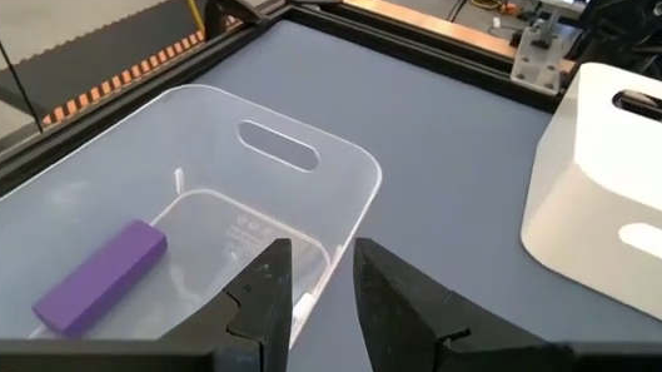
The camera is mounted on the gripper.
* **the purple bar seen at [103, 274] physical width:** 2.9 centimetres
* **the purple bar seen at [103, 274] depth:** 21.9 centimetres
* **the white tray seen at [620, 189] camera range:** 22.6 centimetres
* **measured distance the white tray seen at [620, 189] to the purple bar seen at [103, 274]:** 29.1 centimetres
